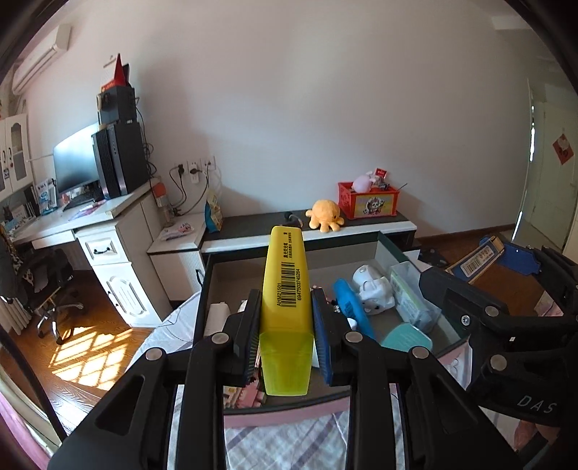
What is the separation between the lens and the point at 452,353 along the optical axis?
155 mm

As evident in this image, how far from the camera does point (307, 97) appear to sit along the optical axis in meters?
1.081

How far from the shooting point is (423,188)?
1.425m

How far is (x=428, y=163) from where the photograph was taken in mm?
1336

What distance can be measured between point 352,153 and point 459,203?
1193 mm

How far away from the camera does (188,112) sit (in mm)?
1035

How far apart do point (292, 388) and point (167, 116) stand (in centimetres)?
139.0

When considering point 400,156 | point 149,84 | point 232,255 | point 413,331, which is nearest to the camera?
point 413,331

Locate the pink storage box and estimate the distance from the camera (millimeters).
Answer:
(289,412), 136 millimeters

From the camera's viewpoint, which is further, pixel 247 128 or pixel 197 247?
pixel 247 128

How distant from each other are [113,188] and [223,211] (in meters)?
0.689

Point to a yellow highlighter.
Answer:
(286, 297)

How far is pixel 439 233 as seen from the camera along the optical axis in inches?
64.95

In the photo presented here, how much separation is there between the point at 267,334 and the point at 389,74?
1.592 m

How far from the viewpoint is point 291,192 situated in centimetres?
134.0

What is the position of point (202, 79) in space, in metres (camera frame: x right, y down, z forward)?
(-0.463, -0.890, 0.956)

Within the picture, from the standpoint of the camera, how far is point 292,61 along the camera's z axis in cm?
97.0

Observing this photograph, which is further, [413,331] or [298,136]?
[298,136]

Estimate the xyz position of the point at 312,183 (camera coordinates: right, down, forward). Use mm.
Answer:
(172, -337, 1329)
